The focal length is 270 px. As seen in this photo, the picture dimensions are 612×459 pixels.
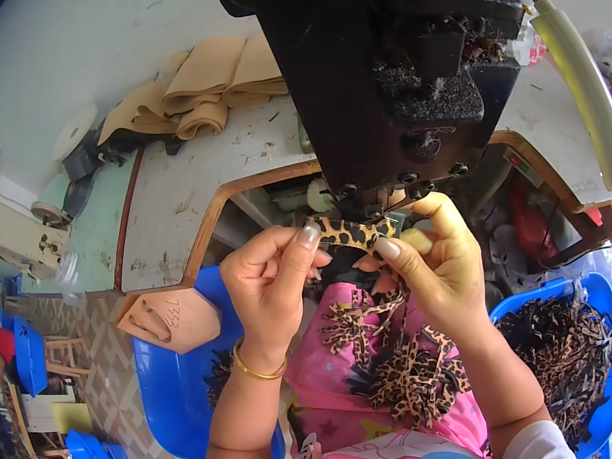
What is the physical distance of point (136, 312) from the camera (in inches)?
24.80

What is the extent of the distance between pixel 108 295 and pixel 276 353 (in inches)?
17.66

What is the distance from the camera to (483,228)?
0.86 meters

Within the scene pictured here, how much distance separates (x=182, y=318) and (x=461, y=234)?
75.6cm

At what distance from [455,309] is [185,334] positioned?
77.4cm

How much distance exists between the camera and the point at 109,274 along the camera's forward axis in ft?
1.41

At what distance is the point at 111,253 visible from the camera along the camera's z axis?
1.462 feet

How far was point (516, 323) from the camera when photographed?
0.50 metres

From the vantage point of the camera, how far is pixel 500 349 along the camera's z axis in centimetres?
17.2

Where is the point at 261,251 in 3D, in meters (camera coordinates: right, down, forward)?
(-0.032, 0.016, 0.191)

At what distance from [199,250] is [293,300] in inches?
11.12

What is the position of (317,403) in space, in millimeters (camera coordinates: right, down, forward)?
(11, 307, 402)

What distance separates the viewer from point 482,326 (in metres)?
0.17

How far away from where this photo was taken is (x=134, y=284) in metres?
0.42

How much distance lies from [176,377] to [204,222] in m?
0.68

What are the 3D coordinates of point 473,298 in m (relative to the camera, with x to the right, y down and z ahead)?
(0.117, 0.049, 0.158)

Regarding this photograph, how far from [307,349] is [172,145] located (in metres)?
0.49

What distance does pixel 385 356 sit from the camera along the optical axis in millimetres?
441
